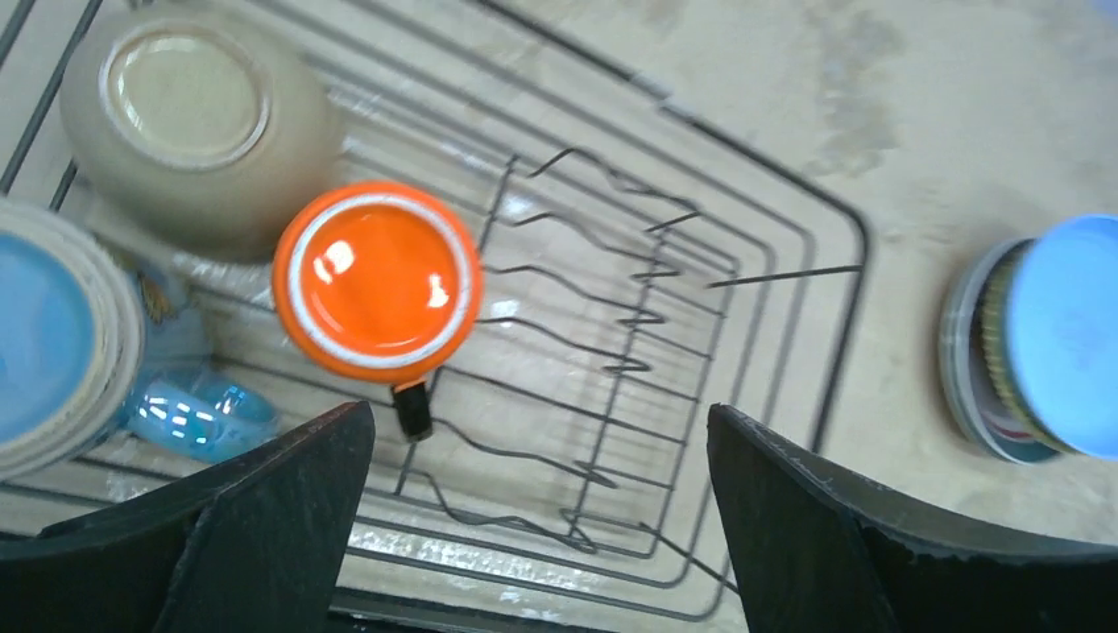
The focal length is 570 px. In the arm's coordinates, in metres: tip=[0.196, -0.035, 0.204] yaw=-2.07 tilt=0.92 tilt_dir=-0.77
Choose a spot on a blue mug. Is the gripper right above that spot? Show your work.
Blue mug: at (54, 331)
Spot straight below the gripper: (436, 370)
Gap right in the picture ≈ -0.128 m
Gap up in the picture ≈ 0.020 m
Picture right, in the arm's axes = (cos(yaw), sin(yaw)) = (cos(-2.07), sin(-2.07)) = (-0.479, -0.878)
Picture up, in the arm's axes = (-sin(yaw), cos(yaw)) = (0.878, -0.479)
Move = gap right · picture right + gap up · picture up = -0.128 · (-0.479, -0.878) + 0.020 · (0.878, -0.479) = (0.079, 0.103) m
Target = tip + move = (0.196, -0.035) + (0.079, 0.103) = (0.275, 0.068) m
Distance to move = √(0.079² + 0.103²) = 0.130 m
Lined up (within 0.02 m)? 0.130 ≥ 0.02, so no
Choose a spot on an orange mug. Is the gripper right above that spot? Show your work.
Orange mug: at (377, 282)
Spot straight below the gripper: (436, 370)
Gap right in the picture ≈ -0.037 m
Gap up in the picture ≈ 0.041 m
Picture right, in the arm's axes = (cos(yaw), sin(yaw)) = (cos(-2.07), sin(-2.07)) = (-0.479, -0.878)
Picture up, in the arm's axes = (-sin(yaw), cos(yaw)) = (0.878, -0.479)
Move = gap right · picture right + gap up · picture up = -0.037 · (-0.479, -0.878) + 0.041 · (0.878, -0.479) = (0.054, 0.013) m
Target = tip + move = (0.196, -0.035) + (0.054, 0.013) = (0.250, -0.022) m
Distance to move = √(0.054² + 0.013²) = 0.056 m
Lined up (within 0.02 m)? 0.056 ≥ 0.02, so no
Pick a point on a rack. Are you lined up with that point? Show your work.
Rack: at (844, 336)
Spot straight below the gripper: (436, 370)
Gap right in the picture ≈ 0.324 m
Gap up in the picture ≈ 0.023 m
Picture right, in the arm's axes = (cos(yaw), sin(yaw)) = (cos(-2.07), sin(-2.07)) = (-0.479, -0.878)
Picture up, in the arm's axes = (-sin(yaw), cos(yaw)) = (0.878, -0.479)
Move = gap right · picture right + gap up · picture up = 0.324 · (-0.479, -0.878) + 0.023 · (0.878, -0.479) = (-0.135, -0.295) m
Target = tip + move = (0.196, -0.035) + (-0.135, -0.295) = (0.061, -0.330) m
Distance to move = √((-0.135)² + (-0.295)²) = 0.324 m
Lined up (within 0.02 m)? 0.324 ≥ 0.02, so no
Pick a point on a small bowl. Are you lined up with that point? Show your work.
Small bowl: at (198, 114)
Spot straight below the gripper: (436, 370)
Gap right in the picture ≈ -0.106 m
Gap up in the picture ≈ 0.107 m
Picture right, in the arm's axes = (cos(yaw), sin(yaw)) = (cos(-2.07), sin(-2.07)) = (-0.479, -0.878)
Picture up, in the arm's axes = (-sin(yaw), cos(yaw)) = (0.878, -0.479)
Move = gap right · picture right + gap up · picture up = -0.106 · (-0.479, -0.878) + 0.107 · (0.878, -0.479) = (0.145, 0.042) m
Target = tip + move = (0.196, -0.035) + (0.145, 0.042) = (0.341, 0.007) m
Distance to move = √(0.145² + 0.042²) = 0.151 m
Lined up (within 0.02 m)? 0.151 ≥ 0.02, so no
